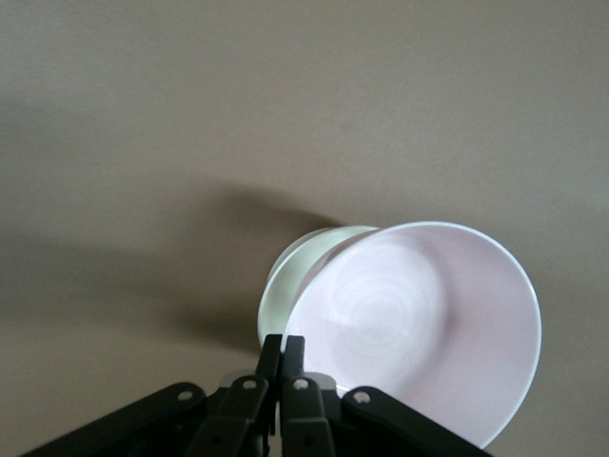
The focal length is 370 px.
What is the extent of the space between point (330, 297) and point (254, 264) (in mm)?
82

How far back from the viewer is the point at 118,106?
0.715ft

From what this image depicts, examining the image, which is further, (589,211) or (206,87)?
(589,211)

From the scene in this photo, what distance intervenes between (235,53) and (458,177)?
185 millimetres

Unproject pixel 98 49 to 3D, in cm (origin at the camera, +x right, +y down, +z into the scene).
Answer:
(-11.9, -10.4, 20.9)

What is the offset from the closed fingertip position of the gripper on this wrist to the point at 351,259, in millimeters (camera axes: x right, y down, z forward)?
(34, -48, 30)

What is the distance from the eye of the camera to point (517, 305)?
177 millimetres

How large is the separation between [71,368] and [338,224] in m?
0.208

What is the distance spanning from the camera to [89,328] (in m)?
0.244

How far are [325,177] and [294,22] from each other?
10.0cm

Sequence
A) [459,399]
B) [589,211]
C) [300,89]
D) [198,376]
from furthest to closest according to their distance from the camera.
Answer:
[589,211]
[198,376]
[300,89]
[459,399]

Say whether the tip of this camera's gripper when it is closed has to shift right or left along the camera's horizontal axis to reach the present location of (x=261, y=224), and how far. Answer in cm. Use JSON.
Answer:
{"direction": "left", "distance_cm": 2.2}

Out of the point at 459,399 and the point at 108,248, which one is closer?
the point at 459,399

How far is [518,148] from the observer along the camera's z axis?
0.959ft

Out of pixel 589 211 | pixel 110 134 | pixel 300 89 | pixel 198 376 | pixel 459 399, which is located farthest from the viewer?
pixel 589 211

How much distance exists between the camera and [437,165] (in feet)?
0.916

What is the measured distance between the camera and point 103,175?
0.225 meters

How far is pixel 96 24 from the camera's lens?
0.674ft

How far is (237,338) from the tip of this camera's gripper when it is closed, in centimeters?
11.6

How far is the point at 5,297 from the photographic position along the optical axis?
8.95 inches

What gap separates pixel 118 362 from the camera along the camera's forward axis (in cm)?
25.5

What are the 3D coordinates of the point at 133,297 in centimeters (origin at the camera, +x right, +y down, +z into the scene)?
(-11.7, 4.4, 24.7)

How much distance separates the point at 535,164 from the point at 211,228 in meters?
0.262

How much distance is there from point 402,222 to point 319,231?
6.8 cm

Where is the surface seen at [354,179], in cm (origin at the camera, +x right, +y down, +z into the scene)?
(3.4, -3.8, 26.6)

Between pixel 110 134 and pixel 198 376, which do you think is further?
pixel 198 376

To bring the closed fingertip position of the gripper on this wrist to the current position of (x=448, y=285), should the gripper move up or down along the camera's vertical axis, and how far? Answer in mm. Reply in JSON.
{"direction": "up", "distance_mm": 34}
